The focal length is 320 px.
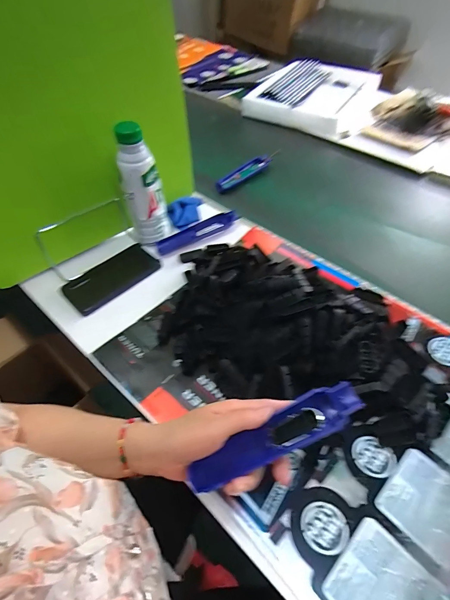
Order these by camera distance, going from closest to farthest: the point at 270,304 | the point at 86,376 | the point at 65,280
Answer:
the point at 270,304 → the point at 65,280 → the point at 86,376

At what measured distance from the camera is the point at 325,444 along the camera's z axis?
372 mm

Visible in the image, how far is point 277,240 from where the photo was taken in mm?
598

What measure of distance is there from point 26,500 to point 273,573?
228mm

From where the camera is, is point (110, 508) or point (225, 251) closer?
point (110, 508)

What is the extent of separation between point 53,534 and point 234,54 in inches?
65.97

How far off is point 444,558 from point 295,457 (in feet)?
0.51

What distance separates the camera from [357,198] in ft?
2.54

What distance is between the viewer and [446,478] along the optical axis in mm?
346

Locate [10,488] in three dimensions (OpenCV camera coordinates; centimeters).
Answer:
(-14.5, 12.7, 21.8)

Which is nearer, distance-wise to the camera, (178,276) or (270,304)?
(270,304)

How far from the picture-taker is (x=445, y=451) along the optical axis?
14.23 inches

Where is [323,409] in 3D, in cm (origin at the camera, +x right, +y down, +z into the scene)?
(9.6, 10.6, 31.3)

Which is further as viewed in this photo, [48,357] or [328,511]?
[48,357]

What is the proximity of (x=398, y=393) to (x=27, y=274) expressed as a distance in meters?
0.58

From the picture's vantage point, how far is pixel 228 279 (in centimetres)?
47.1

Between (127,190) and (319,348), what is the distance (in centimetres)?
37.3

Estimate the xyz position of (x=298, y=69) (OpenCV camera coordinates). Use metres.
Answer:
(0.255, -0.799, 1.122)

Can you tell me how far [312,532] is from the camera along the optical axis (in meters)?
0.32

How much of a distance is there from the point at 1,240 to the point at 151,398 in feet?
1.08

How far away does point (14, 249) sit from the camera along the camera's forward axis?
19.93 inches

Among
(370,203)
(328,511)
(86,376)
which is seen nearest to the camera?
(328,511)

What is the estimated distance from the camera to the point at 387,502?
33.9 cm
